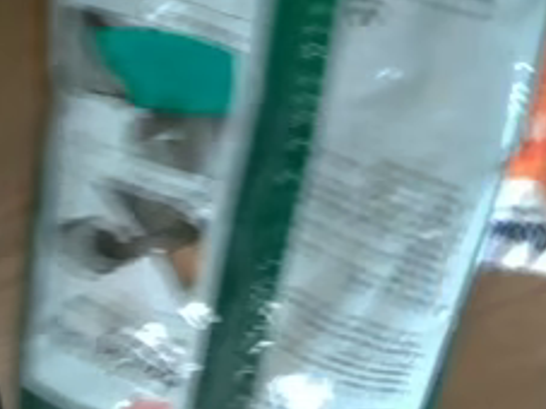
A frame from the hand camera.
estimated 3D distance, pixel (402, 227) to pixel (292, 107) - 44 mm
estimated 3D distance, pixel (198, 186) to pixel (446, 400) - 109 mm
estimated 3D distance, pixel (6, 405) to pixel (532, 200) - 198 mm
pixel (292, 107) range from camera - 207 mm
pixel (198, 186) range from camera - 224 mm
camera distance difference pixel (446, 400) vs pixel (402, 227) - 48 mm
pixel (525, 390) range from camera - 251 mm
